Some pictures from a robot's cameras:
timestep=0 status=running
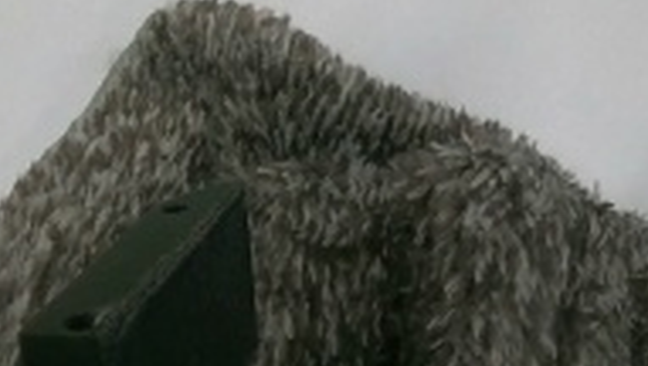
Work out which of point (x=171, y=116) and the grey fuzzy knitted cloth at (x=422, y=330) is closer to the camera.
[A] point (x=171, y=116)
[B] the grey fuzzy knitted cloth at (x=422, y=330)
B

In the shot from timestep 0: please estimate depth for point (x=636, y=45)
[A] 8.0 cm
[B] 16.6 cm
B

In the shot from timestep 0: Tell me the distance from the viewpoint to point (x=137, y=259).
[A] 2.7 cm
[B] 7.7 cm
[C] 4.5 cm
B

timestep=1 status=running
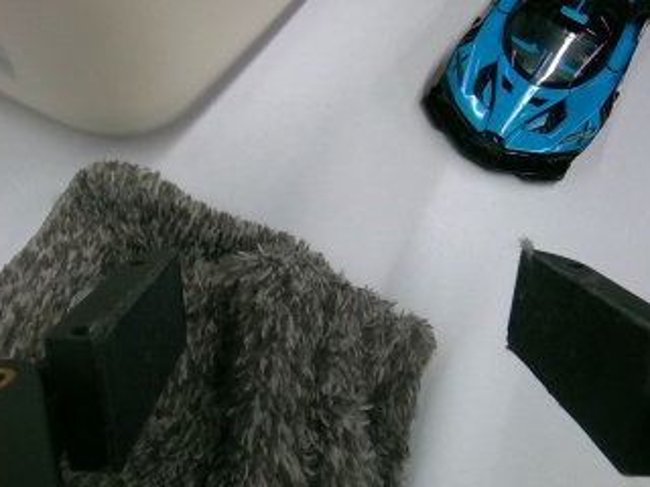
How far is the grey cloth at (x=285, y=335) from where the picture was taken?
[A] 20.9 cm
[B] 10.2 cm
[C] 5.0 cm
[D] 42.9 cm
B

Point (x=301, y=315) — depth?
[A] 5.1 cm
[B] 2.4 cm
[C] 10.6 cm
C

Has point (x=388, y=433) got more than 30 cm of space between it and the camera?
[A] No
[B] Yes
A

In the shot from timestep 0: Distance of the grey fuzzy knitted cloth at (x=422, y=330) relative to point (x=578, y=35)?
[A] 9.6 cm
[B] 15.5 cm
A

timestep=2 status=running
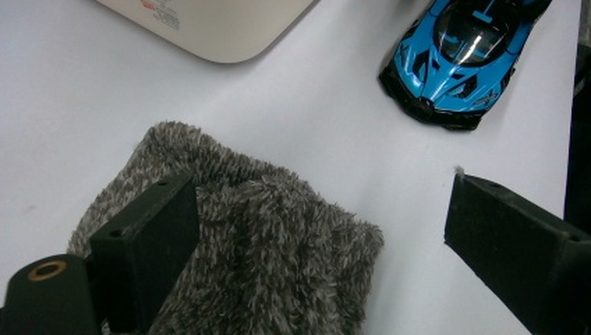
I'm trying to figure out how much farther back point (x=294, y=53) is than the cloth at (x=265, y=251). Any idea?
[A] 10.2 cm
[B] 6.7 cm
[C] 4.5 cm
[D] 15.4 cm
A

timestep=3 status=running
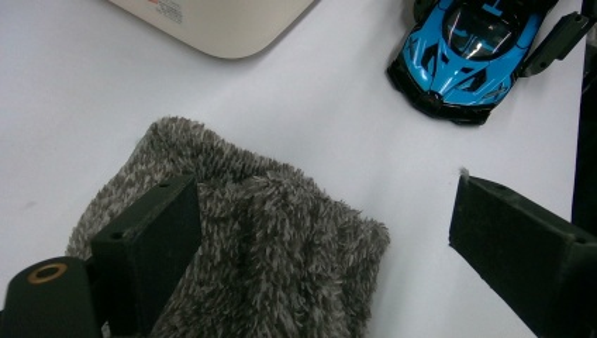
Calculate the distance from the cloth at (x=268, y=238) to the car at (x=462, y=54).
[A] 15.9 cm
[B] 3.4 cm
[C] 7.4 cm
A

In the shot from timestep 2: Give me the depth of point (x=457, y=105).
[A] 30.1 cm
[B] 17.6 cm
B

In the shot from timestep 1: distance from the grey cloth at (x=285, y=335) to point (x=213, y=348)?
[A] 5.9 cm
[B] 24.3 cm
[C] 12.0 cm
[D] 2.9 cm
D

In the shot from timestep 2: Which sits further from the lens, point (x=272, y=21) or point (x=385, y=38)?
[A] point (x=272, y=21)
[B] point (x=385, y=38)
B

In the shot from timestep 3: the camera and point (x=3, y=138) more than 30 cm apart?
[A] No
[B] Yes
A

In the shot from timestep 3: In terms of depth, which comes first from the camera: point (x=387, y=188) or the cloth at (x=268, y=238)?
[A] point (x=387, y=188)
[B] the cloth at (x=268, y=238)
B

